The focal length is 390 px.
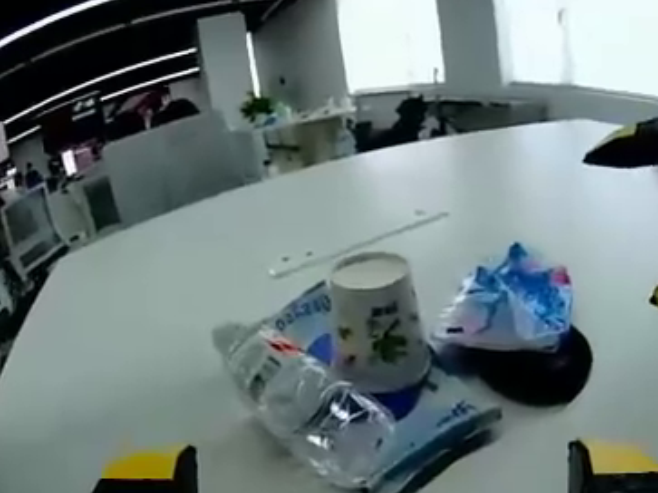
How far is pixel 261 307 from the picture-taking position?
418mm

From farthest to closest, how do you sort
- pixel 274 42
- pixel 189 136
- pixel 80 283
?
pixel 274 42 > pixel 189 136 > pixel 80 283

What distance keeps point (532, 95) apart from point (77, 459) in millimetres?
2937

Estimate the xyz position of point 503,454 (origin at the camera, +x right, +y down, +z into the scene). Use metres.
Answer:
(0.106, 0.127, 0.194)

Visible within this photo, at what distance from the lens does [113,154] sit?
1.085m

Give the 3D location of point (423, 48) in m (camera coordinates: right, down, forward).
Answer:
(0.816, -1.863, 3.148)

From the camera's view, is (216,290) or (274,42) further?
(274,42)

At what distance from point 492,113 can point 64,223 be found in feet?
10.615

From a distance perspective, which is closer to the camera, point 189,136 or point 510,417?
point 510,417

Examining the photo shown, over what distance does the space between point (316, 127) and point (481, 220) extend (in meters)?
3.591

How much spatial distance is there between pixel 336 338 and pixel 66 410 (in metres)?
0.300

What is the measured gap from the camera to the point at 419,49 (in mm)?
3187

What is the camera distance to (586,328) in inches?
10.85

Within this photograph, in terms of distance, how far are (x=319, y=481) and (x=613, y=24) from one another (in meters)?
2.696

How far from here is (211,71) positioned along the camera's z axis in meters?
5.013

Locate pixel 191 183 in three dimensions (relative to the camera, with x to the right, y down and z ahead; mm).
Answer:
(-452, -210, 1192)

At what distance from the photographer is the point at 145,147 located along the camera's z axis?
3.726 ft

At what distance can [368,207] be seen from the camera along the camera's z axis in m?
0.664

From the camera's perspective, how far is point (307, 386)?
22.1 cm

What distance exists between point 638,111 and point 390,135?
169.8cm

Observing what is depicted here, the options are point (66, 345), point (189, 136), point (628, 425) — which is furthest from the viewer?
point (189, 136)

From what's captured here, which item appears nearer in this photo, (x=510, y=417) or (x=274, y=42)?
(x=510, y=417)

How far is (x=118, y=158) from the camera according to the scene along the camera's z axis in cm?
109.2
